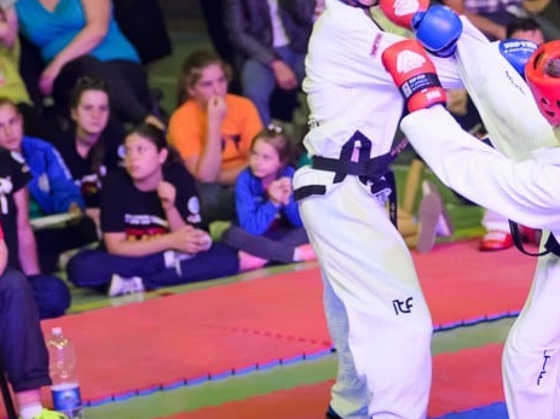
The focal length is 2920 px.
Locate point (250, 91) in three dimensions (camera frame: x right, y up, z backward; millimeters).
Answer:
(-169, 692, -17037)

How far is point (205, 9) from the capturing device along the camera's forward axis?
60.4ft

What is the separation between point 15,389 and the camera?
10.5 meters

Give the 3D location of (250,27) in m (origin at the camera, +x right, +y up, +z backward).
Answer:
(-0.17, 1.07, -17.17)

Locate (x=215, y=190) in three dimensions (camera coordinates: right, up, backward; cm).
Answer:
(-35, 10, -1581)

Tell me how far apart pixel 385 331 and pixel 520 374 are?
772 mm

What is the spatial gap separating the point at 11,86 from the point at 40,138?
0.53m

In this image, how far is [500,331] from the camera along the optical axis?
12.3 meters

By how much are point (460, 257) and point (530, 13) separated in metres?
3.41

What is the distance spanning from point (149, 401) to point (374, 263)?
2519 mm

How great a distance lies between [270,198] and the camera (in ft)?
49.7

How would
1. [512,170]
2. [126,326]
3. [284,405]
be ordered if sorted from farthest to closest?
[126,326]
[284,405]
[512,170]

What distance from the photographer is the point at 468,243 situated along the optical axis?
15.3m

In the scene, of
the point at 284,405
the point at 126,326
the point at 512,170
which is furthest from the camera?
the point at 126,326

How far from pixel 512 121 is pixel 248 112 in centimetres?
748

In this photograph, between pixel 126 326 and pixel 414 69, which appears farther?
pixel 126 326

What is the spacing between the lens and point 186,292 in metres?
14.4

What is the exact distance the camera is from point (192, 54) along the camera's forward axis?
52.7ft

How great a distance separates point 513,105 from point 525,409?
96 cm

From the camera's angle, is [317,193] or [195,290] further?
[195,290]

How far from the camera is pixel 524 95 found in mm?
8628

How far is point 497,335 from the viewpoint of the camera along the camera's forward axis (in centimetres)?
1217

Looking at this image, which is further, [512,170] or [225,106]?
[225,106]
